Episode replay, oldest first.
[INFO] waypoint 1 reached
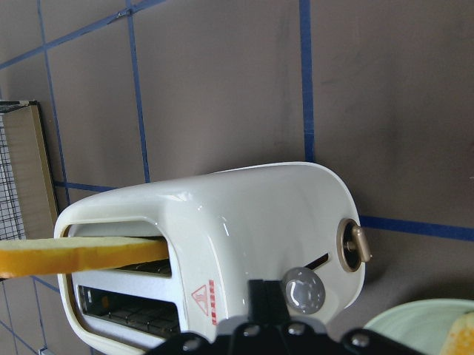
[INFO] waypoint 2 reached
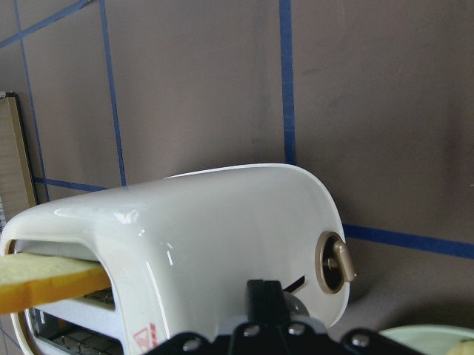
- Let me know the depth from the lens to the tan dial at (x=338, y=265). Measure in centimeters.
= 21.9
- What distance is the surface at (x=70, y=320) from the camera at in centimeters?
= 20.9
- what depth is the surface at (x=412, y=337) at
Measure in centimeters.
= 23.0
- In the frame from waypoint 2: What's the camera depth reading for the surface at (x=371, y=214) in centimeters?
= 24.8
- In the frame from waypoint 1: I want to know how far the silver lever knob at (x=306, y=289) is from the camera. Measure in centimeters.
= 17.5
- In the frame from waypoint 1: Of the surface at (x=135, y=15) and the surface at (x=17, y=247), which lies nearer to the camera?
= surface at (x=17, y=247)
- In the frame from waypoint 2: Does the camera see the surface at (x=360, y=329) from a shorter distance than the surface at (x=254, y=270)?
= yes
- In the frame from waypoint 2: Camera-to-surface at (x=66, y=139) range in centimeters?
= 51.4
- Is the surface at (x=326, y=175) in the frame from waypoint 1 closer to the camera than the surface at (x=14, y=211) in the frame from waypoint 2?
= yes
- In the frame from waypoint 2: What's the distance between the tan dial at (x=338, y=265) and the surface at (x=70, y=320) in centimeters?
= 16.9
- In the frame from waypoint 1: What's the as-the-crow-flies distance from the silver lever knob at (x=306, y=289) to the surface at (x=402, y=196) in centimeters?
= 14.3
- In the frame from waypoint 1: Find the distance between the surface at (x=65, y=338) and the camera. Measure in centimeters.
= 75.1
